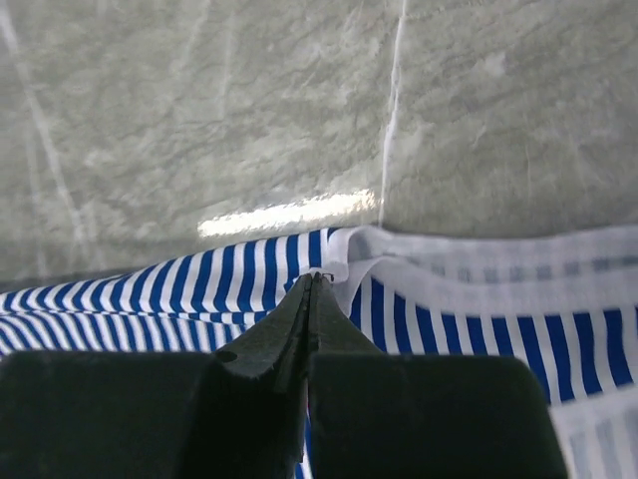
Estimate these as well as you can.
Which is further off, the point at (x=156, y=150) or the point at (x=420, y=168)? Answer in a sentence.
Of the point at (x=156, y=150) and the point at (x=420, y=168), the one farther from the camera is the point at (x=156, y=150).
How far into the scene is the point at (x=356, y=186), counting from the camera (metres)? Answer in a sentence.
The range from the camera to the point at (x=356, y=186) is 0.163 m.
At what distance from the camera does the point at (x=503, y=101) appear (metres)? Answer in a sentence.
Looking through the camera, the point at (x=503, y=101) is about 0.142 m away.
Of the two, the point at (x=563, y=97) and the point at (x=53, y=255), which one is farther back? Answer in a sentence.
Seen from the camera, of the point at (x=563, y=97) and the point at (x=53, y=255) the further one is the point at (x=53, y=255).
what depth is the point at (x=46, y=126) at
(in metres) Answer in a sentence.
In camera coordinates, the point at (x=46, y=126) has a depth of 0.213 m.
